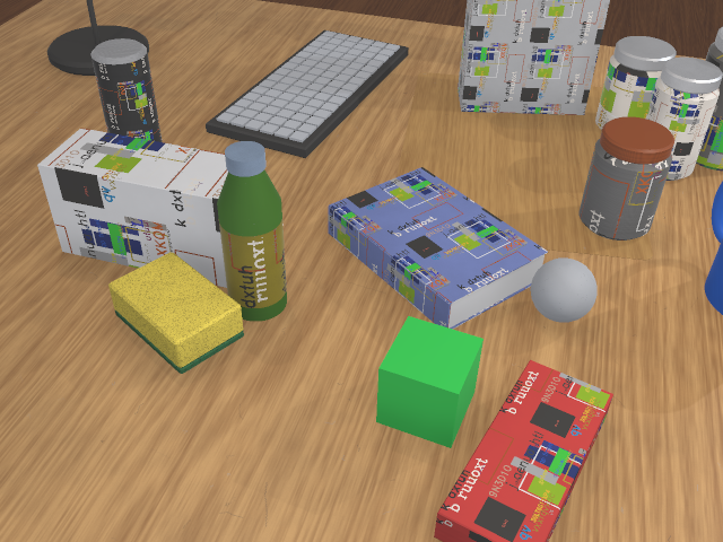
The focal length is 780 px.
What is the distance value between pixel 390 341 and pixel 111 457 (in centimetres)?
23.3

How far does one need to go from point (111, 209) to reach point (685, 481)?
50.2 cm

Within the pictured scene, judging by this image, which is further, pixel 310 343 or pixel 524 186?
pixel 524 186

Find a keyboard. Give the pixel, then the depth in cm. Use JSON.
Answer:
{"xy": [308, 93], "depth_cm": 94.4}

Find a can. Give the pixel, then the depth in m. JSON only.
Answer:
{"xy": [127, 88], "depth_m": 0.757}

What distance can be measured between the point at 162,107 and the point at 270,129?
0.161 m

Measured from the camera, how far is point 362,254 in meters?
0.716

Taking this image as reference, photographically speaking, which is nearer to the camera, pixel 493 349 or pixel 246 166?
pixel 246 166

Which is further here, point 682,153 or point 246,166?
point 682,153

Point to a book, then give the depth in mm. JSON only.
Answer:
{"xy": [435, 246], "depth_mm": 687}

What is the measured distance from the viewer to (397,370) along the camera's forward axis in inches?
21.18

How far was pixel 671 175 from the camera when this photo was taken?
0.828 m

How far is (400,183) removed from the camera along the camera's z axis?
764 mm

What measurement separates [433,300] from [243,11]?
2.360ft

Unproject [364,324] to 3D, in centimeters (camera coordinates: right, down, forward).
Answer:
(0.2, 4.5, 65.7)

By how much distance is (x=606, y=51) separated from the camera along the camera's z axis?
1095 mm

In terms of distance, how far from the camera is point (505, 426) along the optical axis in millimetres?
540

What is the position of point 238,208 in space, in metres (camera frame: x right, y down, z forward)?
(-0.093, -0.047, 0.588)

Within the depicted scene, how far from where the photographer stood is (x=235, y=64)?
103.9 centimetres

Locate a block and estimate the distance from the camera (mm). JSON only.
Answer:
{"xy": [428, 381], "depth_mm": 531}

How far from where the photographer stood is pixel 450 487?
1.754 ft
